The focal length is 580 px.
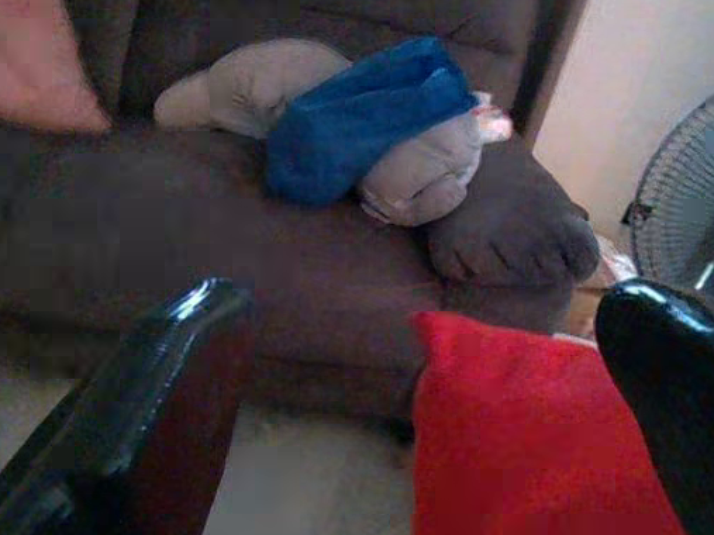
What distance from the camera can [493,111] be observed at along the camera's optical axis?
1188 millimetres

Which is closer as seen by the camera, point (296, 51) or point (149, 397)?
point (149, 397)

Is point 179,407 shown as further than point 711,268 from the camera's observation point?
No

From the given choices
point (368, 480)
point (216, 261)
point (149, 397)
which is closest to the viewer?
point (149, 397)

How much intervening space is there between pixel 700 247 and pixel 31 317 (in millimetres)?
942

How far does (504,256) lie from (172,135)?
65.5 cm

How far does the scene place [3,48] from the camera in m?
0.967

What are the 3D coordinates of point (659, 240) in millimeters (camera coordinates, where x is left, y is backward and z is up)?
(-344, -620, 31)

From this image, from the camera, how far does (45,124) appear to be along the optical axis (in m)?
1.001

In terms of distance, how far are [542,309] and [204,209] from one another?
57.0 cm

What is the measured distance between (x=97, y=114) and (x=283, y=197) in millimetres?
427

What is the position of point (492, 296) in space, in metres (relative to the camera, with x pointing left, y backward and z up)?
(-0.219, -0.906, -0.047)

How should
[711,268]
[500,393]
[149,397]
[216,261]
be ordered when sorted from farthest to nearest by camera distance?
[216,261], [711,268], [500,393], [149,397]

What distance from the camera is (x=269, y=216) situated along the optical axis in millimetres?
920

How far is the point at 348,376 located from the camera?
39.41 inches

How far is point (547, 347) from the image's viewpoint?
25.7cm

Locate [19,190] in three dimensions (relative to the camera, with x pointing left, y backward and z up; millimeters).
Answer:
(508, -884, 116)

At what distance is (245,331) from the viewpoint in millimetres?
95

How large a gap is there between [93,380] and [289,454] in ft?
3.414

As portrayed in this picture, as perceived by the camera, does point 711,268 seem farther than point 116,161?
No

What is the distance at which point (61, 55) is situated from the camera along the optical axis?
41.00 inches

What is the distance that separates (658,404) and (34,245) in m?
0.943

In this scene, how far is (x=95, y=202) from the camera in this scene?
88.7cm
